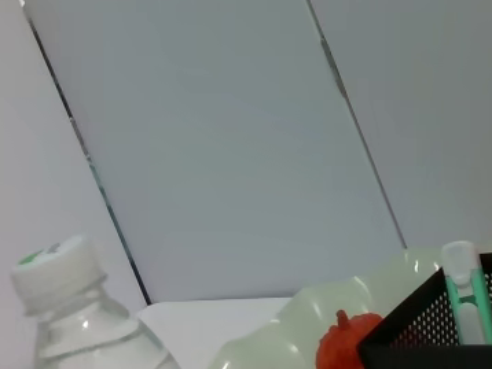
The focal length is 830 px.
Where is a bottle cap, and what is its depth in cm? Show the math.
Pixel: (65, 269)
Edges: (44, 248), (68, 297)
Apparent span = sqrt((68 - 44)**2 + (297 - 248)**2) = 55 px
Physical span ~ 2.2 cm
Distance from the camera = focal length * physical span / apparent span = 830 * 2.2 / 55 = 33.2 cm
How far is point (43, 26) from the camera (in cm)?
92.2
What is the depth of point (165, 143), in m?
0.838
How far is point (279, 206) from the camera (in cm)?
75.3
